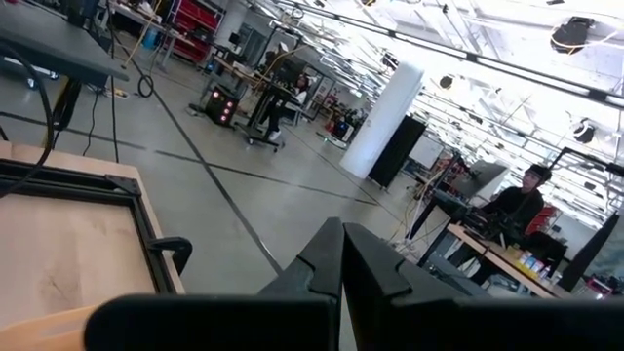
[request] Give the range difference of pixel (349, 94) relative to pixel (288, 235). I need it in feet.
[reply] Roughly 9.4ft.
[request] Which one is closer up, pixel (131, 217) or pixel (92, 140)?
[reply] That's pixel (131, 217).
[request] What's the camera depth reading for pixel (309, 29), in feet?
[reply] Roughly 17.8ft.
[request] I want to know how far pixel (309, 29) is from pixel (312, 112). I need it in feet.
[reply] ~4.6ft
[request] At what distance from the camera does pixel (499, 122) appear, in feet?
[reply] Roughly 15.8ft from the viewpoint.
